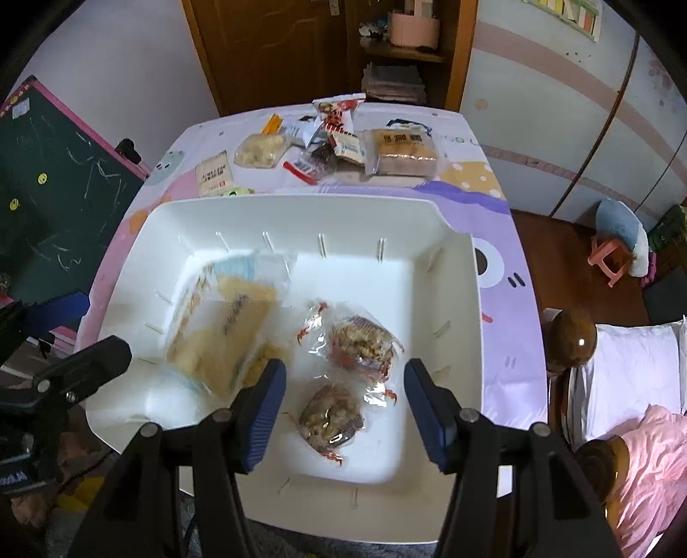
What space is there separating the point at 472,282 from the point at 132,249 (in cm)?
30.5

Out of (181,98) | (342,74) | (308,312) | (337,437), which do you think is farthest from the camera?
(342,74)

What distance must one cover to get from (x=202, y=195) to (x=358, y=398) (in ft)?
1.129

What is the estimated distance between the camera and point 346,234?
0.245 meters

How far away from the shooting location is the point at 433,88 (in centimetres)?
76.7

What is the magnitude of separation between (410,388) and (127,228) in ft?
1.649

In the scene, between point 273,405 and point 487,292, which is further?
point 487,292

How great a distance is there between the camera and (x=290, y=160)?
14.16 inches

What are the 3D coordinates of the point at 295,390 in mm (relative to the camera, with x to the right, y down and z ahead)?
(-43, 85, 221)

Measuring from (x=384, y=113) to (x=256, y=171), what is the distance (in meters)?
0.275

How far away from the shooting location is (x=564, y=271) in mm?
1003

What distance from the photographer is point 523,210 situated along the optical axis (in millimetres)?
1117

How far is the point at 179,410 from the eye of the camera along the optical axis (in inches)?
8.45

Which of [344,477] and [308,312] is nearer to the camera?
[344,477]

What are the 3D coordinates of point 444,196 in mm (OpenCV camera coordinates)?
(132, -131, 313)

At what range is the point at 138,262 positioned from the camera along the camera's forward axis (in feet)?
0.682

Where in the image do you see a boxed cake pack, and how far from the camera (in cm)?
[402, 153], 29.7 cm

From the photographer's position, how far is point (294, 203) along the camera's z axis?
218 millimetres
